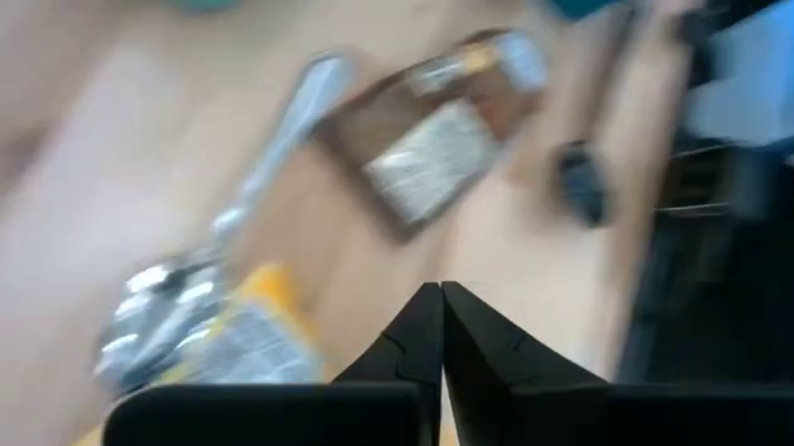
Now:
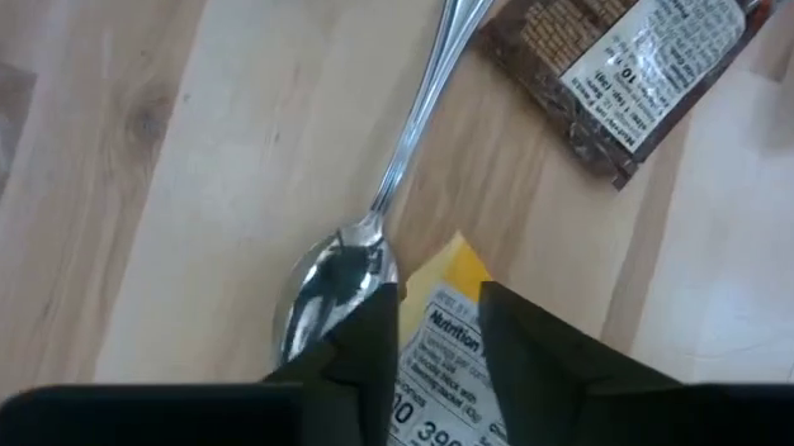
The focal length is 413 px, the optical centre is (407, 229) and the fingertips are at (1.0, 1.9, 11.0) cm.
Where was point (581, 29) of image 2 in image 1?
[385, 133]
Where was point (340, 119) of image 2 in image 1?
[197, 168]
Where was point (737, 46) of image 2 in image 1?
[489, 160]
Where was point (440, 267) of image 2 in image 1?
[251, 283]
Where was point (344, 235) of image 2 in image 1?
[181, 255]
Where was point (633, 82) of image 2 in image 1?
[419, 175]
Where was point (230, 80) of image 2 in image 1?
[107, 134]
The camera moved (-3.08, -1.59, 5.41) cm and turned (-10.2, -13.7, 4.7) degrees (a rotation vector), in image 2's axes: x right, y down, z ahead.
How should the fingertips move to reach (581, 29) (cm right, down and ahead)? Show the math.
Same point in image 1: (385, 133)
Lens distortion: small
Corrected for the turn = (385, 133) rotated by (10.2, 13.7, -4.7) degrees = (475, 47)
Shift in x = 475 − 581 = -106 px
Pixels from centre = 475 − 407 = 68 px
Depth = (focal length × move right − pixels from centre × move ahead) ÷ shift = (413 × (-3.08) − 68 × 5.41) ÷ (-106) = (-1272.04 − 367.88) ÷ (-106) = -1639.92 ÷ (-106) = 15.5 cm
Right of the camera = (x − centre x) × depth ÷ focal length = (581 − 407) × 15.5 ÷ 413 = 6.5 cm
Down from the camera = (y − centre y) × depth ÷ focal length = (29 − 229) × 15.5 ÷ 413 = -7.5 cm
From the fingertips = (right, down, depth) − fingertips = (6.5, -7.5, 15.5) − (1.0, 1.9, 11.0) = (5.5, -9.4, 4.5) cm
Between the fingers? no
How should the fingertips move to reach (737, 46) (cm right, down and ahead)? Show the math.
Same point in image 1: (489, 160)
Lens distortion: small
Corrected for the turn = (489, 160) rotated by (10.2, 13.7, -4.7) degrees = (596, 60)
Shift in x = 596 − 737 = -141 px
Pixels from centre = 596 − 407 = 189 px
Depth = (focal length × move right − pixels from centre × move ahead) ÷ shift = (413 × (-3.08) − 189 × 5.41) ÷ (-141) = (-1272.04 − 1022.49) ÷ (-141) = -2294.53 ÷ (-141) = 16.3 cm
Right of the camera ≈ 13.3 cm
Down from the camera ≈ -7.3 cm
From the fingertips = (right, down, depth) − fingertips = (13.3, -7.3, 16.3) − (1.0, 1.9, 11.0) = (12.3, -9.2, 5.3) cm
Between the fingers? no
